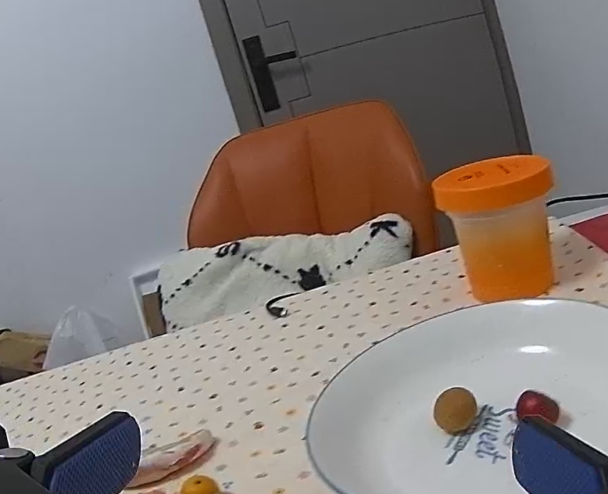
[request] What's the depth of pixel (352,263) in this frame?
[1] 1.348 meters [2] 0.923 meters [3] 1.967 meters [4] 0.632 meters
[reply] 2
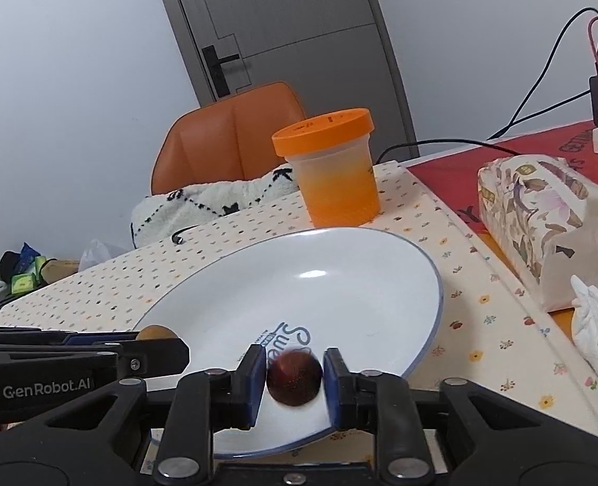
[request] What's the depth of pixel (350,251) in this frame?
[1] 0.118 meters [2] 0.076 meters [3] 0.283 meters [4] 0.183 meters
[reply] 3
